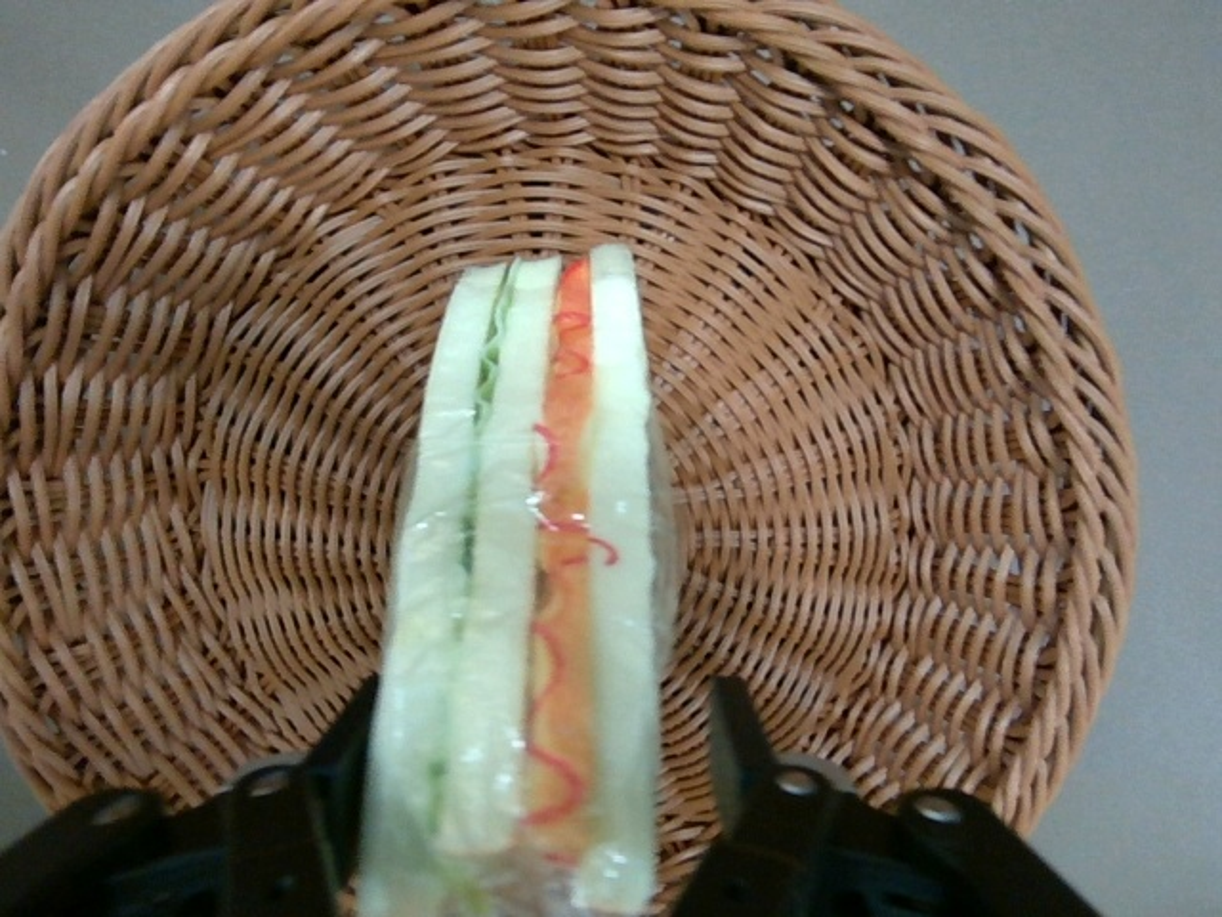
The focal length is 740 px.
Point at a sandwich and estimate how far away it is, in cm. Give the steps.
Position in the image: (527, 574)
Opposite edges: (392, 573), (676, 594)
Apparent size = √((676 − 392)² + (594 − 573)²) = 285 px
True size ≈ 5.5 cm
Distance = focal length × true size / apparent size = 740 × 5.5 / 285 = 14.3 cm
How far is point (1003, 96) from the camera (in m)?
0.22
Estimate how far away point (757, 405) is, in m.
0.21
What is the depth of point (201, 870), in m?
0.10
